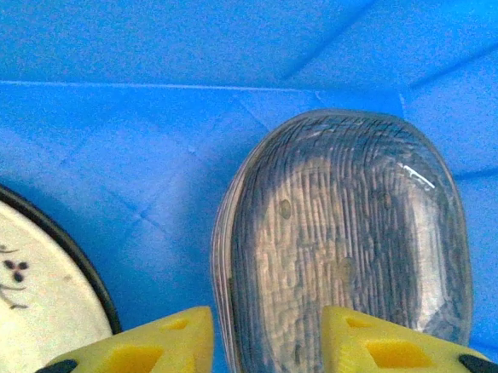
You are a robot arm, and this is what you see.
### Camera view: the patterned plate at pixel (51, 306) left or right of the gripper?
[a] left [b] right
[a] left

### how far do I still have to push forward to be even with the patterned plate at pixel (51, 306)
8 mm

